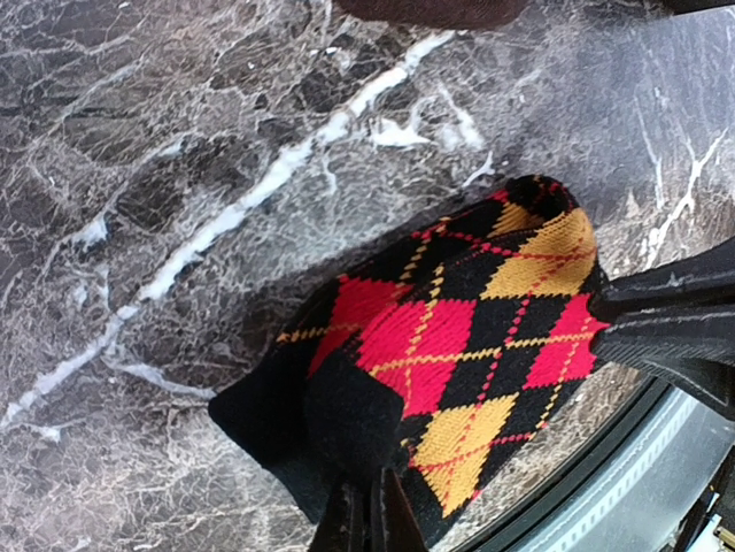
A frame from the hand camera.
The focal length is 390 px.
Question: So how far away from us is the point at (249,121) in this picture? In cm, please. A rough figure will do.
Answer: about 10 centimeters

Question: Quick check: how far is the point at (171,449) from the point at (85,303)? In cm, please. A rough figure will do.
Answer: about 6 centimeters

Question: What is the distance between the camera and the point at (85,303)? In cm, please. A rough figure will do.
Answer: about 10 centimeters

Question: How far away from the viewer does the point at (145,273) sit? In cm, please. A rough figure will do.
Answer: about 10 centimeters

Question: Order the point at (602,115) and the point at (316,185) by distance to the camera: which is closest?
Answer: the point at (316,185)

